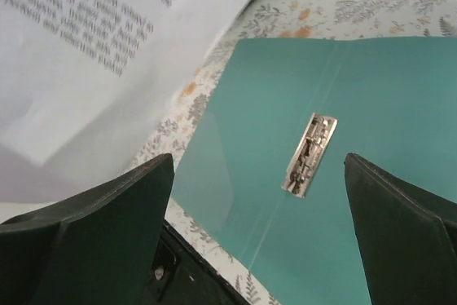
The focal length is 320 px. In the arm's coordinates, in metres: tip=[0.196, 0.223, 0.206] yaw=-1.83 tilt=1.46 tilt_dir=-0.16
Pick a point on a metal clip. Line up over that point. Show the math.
Metal clip: at (306, 157)
Spot straight below the gripper: (410, 231)
Error right in the picture ≈ -0.096 m
Error up in the picture ≈ 0.097 m
Picture right, in the arm's axes = (cos(yaw), sin(yaw)) = (cos(-1.83), sin(-1.83)) = (-0.256, -0.967)
Picture up, in the arm's axes = (-sin(yaw), cos(yaw)) = (0.967, -0.256)
Move = error right · picture right + error up · picture up = -0.096 · (-0.256, -0.967) + 0.097 · (0.967, -0.256) = (0.118, 0.068) m
New position = tip + move = (0.196, 0.223) + (0.118, 0.068) = (0.314, 0.291) m
Length of the move = √(0.118² + 0.068²) = 0.136 m
Lined up before moving (within 0.02 m)? 0.136 ≥ 0.02, so no
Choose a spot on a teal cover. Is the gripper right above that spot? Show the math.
Teal cover: at (428, 108)
Spot straight below the gripper: (410, 231)
Error right in the picture ≈ 0.042 m
Error up in the picture ≈ 0.106 m
Picture right, in the arm's axes = (cos(yaw), sin(yaw)) = (cos(-1.83), sin(-1.83)) = (-0.256, -0.967)
Picture up, in the arm's axes = (-sin(yaw), cos(yaw)) = (0.967, -0.256)
Move = error right · picture right + error up · picture up = 0.042 · (-0.256, -0.967) + 0.106 · (0.967, -0.256) = (0.092, -0.068) m
New position = tip + move = (0.196, 0.223) + (0.092, -0.068) = (0.288, 0.155) m
Length of the move = √(0.092² + (-0.068)²) = 0.114 m
Lined up (within 0.02 m)? 0.114 ≥ 0.02, so no
